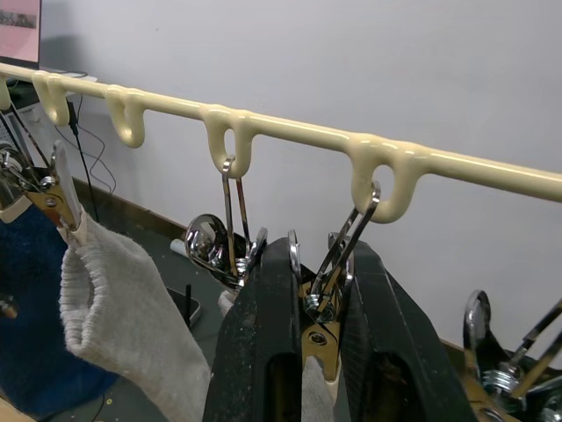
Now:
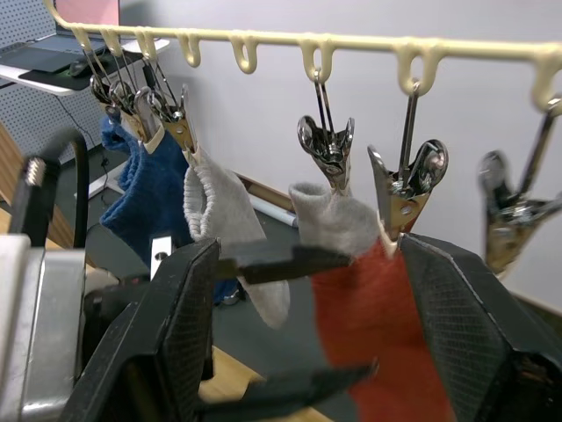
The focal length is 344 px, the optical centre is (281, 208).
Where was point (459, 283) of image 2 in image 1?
on the gripper
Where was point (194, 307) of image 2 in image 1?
on the gripper
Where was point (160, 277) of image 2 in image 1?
on the gripper
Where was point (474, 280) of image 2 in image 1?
on the gripper
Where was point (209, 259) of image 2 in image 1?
on the gripper
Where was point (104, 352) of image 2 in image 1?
on the gripper
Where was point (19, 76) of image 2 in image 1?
out of view
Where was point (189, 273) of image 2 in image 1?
on the gripper
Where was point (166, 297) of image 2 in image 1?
on the gripper
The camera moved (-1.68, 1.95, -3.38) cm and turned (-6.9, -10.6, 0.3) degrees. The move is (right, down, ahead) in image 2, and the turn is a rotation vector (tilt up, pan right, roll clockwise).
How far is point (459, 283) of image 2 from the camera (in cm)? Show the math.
Same point in image 1: it moves with the camera, so can't triangulate
Depth by eye ≈ 7.3 cm
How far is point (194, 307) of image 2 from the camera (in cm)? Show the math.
Same point in image 1: it moves with the camera, so can't triangulate
Depth by eye ≈ 7.8 cm
